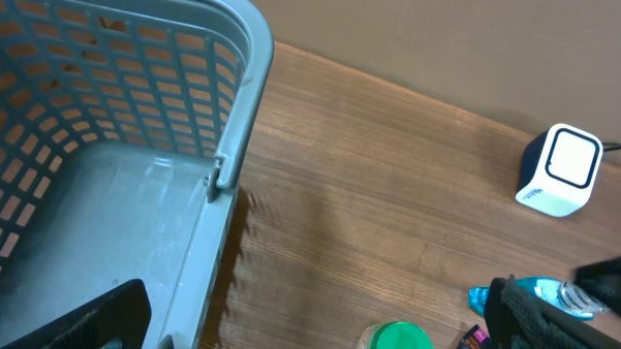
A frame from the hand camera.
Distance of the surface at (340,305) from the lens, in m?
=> 0.442 metres
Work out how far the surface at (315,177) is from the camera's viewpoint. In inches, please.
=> 20.5 inches
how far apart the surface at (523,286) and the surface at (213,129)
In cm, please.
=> 39.4 centimetres
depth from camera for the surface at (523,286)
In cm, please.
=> 35.7 centimetres
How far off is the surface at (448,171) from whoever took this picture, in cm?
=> 55.4 centimetres
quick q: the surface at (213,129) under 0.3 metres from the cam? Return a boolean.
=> False
